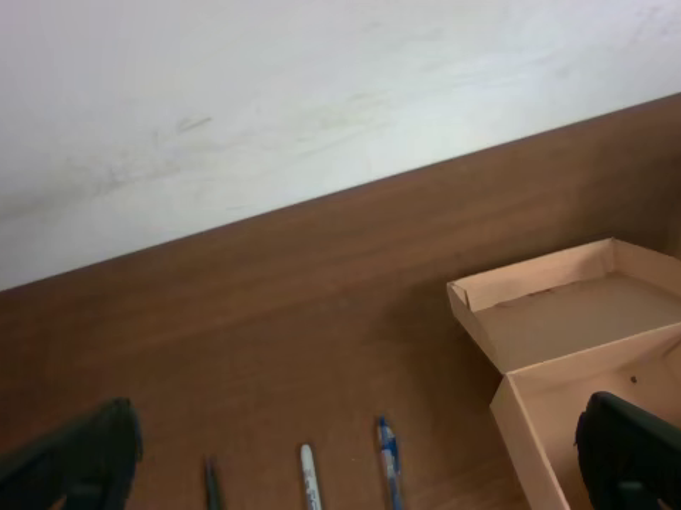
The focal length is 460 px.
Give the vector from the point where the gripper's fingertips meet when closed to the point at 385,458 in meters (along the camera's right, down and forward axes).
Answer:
(0.041, 0.167, 0.355)

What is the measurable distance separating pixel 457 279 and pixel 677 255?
0.258 m

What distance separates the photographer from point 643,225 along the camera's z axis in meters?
0.545

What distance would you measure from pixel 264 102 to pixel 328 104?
0.072 metres

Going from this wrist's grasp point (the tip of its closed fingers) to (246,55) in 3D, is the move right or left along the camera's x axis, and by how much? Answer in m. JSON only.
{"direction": "left", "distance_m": 0.096}

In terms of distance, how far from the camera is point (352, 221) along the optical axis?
616 millimetres

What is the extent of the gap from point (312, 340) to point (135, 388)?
0.689 ft

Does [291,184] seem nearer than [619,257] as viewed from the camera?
No

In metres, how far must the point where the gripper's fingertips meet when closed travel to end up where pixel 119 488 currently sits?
0.048

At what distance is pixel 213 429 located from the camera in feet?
1.628

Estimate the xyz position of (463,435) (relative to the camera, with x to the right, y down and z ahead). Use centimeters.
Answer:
(12.3, 18.1, 45.3)

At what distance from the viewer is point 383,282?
55.9cm

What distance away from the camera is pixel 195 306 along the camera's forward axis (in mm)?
584

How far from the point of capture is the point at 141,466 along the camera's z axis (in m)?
0.488

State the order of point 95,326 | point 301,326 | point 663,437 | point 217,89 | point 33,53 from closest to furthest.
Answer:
point 663,437, point 33,53, point 217,89, point 301,326, point 95,326

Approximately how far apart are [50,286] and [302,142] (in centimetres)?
39.7

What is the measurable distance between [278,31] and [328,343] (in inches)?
12.98

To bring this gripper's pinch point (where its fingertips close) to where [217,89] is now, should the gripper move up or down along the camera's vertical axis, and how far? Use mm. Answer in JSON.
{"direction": "up", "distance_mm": 204}

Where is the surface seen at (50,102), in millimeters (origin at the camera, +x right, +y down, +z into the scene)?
(-275, -145, 448)

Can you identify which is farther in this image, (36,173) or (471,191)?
(471,191)

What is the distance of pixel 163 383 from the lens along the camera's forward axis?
0.535m

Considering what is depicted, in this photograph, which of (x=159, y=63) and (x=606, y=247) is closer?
(x=159, y=63)

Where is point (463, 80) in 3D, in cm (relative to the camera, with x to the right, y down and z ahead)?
(14.7, -20.9, 54.2)

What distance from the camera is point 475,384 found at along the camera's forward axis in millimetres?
477

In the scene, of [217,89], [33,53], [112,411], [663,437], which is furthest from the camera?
[217,89]

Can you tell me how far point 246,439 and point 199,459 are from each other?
0.051 m

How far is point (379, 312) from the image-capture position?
1.769ft
